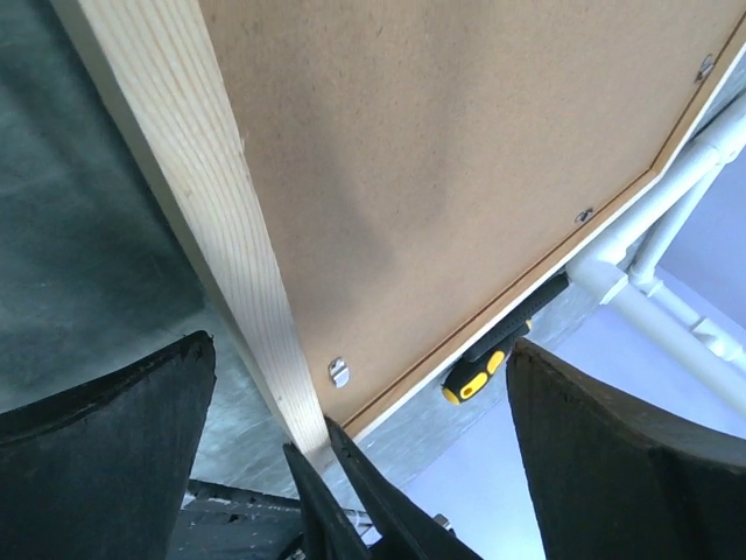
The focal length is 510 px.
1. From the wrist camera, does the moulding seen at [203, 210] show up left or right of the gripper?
left
